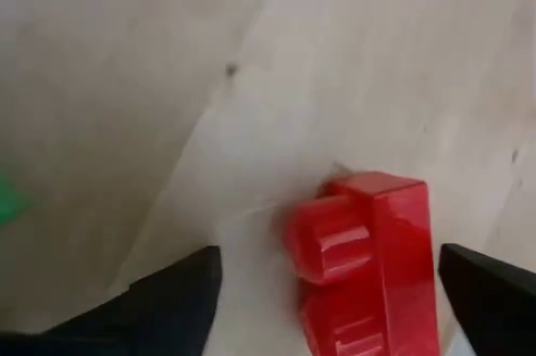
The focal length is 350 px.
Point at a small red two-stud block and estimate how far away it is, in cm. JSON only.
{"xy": [365, 276], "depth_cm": 10.8}
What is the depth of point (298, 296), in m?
0.13
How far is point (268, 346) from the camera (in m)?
0.12
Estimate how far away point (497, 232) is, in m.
0.17
